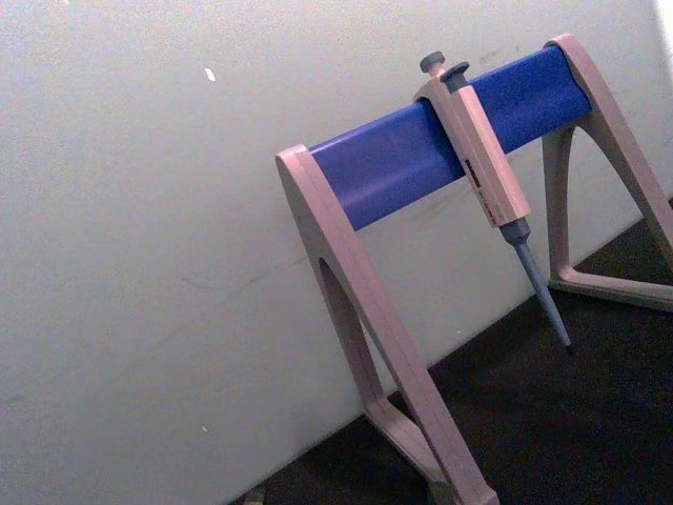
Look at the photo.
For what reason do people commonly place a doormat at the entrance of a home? People use a doormat so that dirt and moisture can be wiped from shoes before entering.
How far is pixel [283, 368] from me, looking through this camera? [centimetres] 43.0 cm
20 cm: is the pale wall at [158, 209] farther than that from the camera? yes
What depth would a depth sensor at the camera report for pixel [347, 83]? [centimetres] 41.9 cm
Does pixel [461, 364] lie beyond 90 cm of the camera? no
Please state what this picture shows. The picture shows a single pipette hanging from a stand with a blue crossbar.
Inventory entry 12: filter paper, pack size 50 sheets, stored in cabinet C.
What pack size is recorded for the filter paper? 50 sheets
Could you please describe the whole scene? A stand with two pale, A-shaped legs and a blue crossbar rests on a dark surface. A pipette with a pale body and a grey lower shaft hangs from the crossbar. Behind them is a plain, pale grey wall, and the view appears tilted.
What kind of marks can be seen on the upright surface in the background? Faint scuffs and small white chips
